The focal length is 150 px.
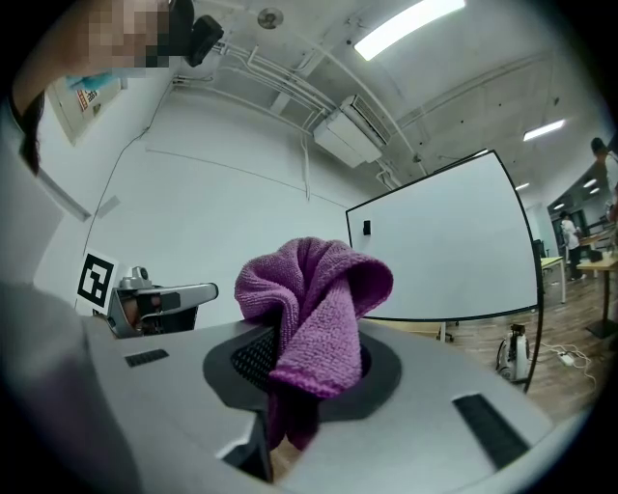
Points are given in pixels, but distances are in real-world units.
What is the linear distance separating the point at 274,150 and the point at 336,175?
1063mm

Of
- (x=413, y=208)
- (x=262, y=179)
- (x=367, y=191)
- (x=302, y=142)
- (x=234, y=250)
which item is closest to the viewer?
(x=413, y=208)

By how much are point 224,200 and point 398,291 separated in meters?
1.446

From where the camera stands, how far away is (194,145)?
0.962m

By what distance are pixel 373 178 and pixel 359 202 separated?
4.154ft

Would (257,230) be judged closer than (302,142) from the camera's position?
Yes

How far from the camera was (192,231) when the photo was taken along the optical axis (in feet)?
2.841

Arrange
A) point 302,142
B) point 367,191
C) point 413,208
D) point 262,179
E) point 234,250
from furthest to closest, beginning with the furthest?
point 367,191, point 302,142, point 262,179, point 234,250, point 413,208

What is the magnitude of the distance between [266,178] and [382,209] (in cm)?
110.9

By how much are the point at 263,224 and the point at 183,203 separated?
0.648m

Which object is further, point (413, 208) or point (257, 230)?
point (257, 230)

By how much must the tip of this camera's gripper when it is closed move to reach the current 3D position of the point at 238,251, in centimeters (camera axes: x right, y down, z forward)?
(-51.6, 0.4, 92.5)

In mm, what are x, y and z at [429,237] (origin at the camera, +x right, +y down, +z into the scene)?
(733, -36, 727)

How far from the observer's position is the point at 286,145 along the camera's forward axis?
1.657 meters

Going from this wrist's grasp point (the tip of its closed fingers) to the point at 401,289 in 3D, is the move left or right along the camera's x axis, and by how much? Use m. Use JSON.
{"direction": "right", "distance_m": 0.615}

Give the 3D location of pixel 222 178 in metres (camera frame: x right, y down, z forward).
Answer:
(-0.724, -0.554, 1.078)

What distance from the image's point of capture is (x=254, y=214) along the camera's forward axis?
1.187 m

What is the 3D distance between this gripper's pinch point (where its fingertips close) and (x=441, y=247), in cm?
96.0

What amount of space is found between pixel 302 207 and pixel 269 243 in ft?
1.890

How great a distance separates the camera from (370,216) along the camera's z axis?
41.71 inches

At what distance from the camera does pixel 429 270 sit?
70.8cm

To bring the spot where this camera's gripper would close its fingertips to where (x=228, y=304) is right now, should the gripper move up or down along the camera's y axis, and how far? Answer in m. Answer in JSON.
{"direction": "down", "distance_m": 0.366}

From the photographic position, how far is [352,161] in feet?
6.640

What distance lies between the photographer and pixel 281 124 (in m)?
1.690

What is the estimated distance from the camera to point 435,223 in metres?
0.703

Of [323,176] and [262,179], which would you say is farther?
[323,176]

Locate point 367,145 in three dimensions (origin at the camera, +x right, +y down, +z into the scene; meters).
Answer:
(0.831, -1.371, 1.710)
